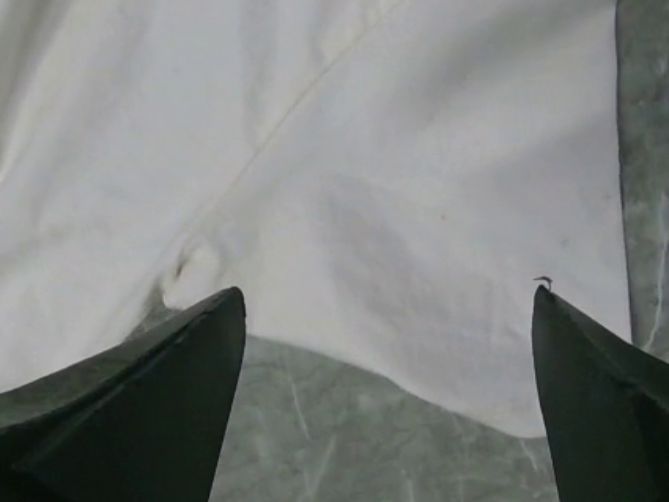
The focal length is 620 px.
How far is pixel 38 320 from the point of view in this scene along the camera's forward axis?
1.112 feet

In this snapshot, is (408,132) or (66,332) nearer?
(408,132)

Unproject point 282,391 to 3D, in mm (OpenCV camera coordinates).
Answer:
(-23, 65, 293)

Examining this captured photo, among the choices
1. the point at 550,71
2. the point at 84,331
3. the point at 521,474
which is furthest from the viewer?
the point at 84,331

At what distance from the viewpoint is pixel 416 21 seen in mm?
204

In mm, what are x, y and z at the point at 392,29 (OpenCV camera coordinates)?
(20, -76, 209)

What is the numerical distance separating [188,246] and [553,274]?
0.157 metres

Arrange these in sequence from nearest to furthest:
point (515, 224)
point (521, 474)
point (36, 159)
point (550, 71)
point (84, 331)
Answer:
point (550, 71)
point (515, 224)
point (521, 474)
point (36, 159)
point (84, 331)

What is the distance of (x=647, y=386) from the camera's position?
83 mm

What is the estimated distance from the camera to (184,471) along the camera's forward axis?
0.115 metres

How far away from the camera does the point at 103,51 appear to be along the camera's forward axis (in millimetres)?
259

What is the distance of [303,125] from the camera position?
0.236 metres

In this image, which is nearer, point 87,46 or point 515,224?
point 515,224

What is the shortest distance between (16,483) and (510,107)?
0.584 ft

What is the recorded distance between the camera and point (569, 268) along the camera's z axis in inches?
8.50

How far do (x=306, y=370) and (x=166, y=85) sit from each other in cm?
13.5

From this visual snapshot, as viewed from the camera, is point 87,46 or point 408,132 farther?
point 87,46

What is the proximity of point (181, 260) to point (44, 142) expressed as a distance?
8.1cm

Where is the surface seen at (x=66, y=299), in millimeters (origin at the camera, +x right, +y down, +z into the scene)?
(-132, 24, 325)

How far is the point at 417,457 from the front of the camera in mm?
278

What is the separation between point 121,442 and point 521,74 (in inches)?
6.44

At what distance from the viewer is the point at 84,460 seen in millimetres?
82

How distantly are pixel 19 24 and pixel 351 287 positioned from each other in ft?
0.582
